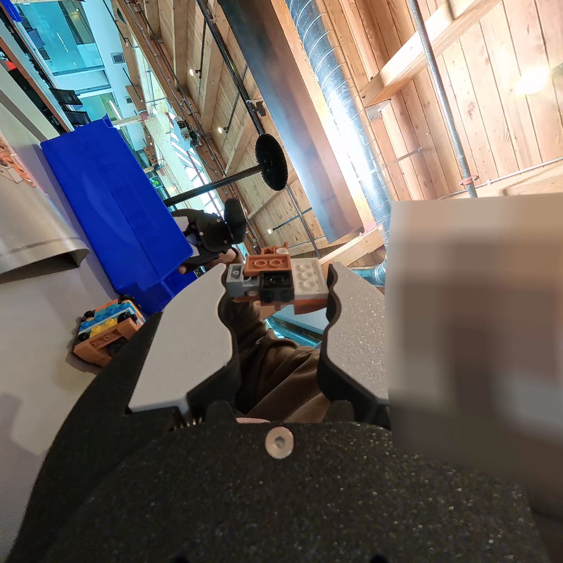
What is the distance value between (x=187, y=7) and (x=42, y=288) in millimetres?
6299

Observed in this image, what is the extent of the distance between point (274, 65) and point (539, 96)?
2.09 m

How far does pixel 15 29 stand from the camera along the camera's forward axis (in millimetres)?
3171

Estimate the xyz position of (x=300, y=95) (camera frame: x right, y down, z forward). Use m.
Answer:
(0.189, -1.863, 2.365)

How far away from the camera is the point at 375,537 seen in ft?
0.13

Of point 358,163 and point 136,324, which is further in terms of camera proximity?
point 358,163

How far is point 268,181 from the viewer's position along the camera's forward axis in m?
1.92

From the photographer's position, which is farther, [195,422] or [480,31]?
[480,31]

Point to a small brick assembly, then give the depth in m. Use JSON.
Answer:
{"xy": [275, 280], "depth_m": 0.115}

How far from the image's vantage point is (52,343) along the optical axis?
126mm

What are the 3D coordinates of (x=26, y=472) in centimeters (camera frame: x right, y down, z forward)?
(-8.4, 6.3, 7.8)

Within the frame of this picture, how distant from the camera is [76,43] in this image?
483.1cm

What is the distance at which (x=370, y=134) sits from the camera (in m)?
1.95

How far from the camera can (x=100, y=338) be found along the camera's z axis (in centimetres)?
14.5

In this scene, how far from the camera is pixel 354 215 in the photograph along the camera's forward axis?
265.2 cm

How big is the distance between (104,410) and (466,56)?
9.249ft

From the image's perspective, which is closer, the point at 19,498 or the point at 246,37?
the point at 19,498

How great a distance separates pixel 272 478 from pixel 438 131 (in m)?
2.89
